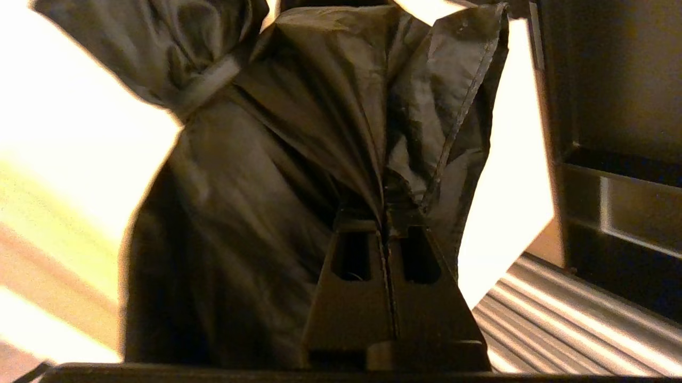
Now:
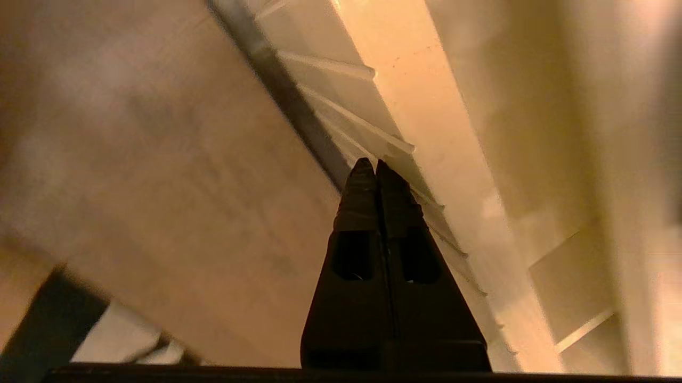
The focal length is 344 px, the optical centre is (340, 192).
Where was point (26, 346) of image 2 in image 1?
out of view
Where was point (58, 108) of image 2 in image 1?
out of view
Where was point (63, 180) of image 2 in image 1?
out of view
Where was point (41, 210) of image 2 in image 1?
out of view
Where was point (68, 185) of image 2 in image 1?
out of view
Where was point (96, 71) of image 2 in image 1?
out of view
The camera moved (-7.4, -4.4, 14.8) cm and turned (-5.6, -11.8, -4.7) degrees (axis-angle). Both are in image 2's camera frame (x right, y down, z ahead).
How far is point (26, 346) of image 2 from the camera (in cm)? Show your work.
Same point in image 1: out of view, so can't triangulate
Depth ~ 48.6 cm
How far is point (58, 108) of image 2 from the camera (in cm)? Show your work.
Same point in image 1: out of view, so can't triangulate
Depth ~ 39.7 cm
